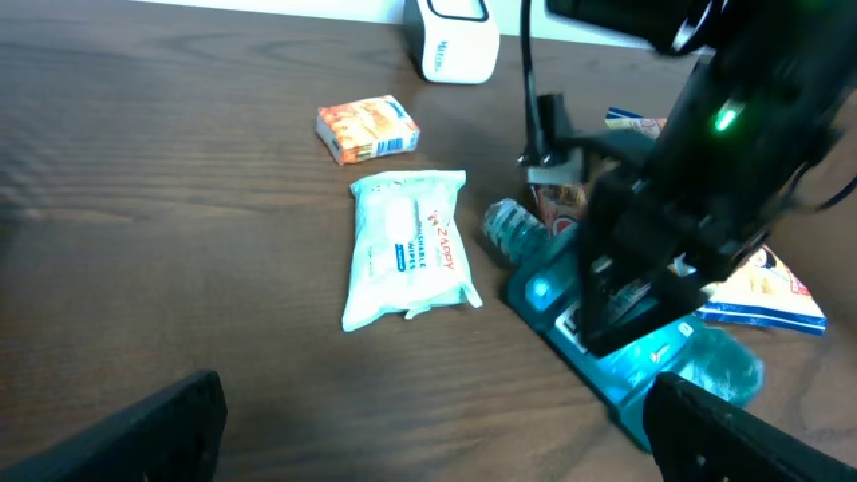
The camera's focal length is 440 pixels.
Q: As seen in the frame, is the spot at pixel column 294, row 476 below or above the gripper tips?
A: below
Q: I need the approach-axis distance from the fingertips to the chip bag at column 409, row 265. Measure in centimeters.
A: about 16.4 cm
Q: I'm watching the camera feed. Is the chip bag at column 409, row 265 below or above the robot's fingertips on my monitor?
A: above
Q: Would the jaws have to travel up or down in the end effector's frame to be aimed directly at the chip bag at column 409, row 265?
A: down
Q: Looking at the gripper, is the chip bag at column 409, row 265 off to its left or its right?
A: left
